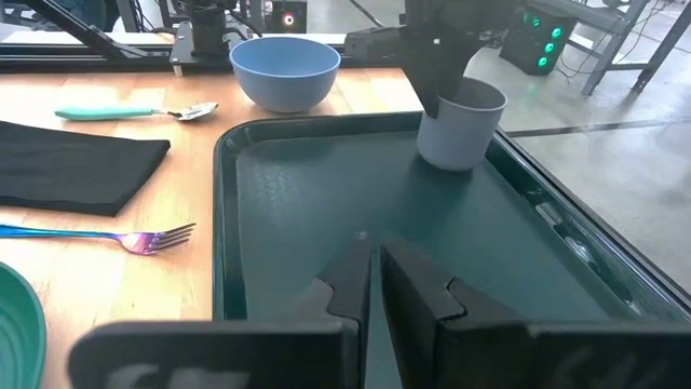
Prompt: What's the z-distance of the tray floor at pixel (323, 205) from the camera?
[a] 694 mm
[b] 358 mm
Response: b

Prompt: How far does the camera sit from the cup at pixel (460, 128)?
[a] 693 mm
[b] 388 mm
Response: b

Prompt: Tell me how far into the scene the surface at (66, 356) sits, measured from the camera.
[a] 1018 mm
[b] 230 mm
[c] 483 mm
Response: b

Prompt: Report the point-to-point distance between the tray floor at pixel (323, 205) and the surface at (265, 210).
[a] 58 mm
[b] 30 mm
Response: a

Prompt: So how far away from us is the surface at (130, 270) in this picture?
[a] 283 mm
[b] 136 mm
[c] 65 mm
Response: a

